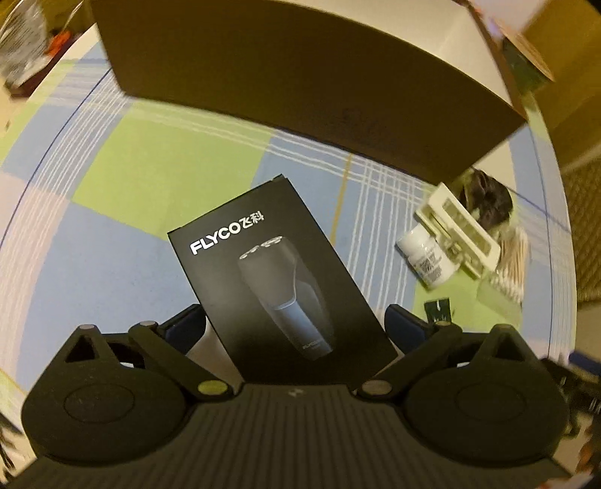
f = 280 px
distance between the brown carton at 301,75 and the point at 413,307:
19 cm.
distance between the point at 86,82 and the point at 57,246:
20 cm.
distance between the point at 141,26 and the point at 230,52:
8 cm.
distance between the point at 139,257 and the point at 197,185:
7 cm.
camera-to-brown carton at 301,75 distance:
17 cm.
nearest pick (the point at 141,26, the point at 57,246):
The point at 141,26.
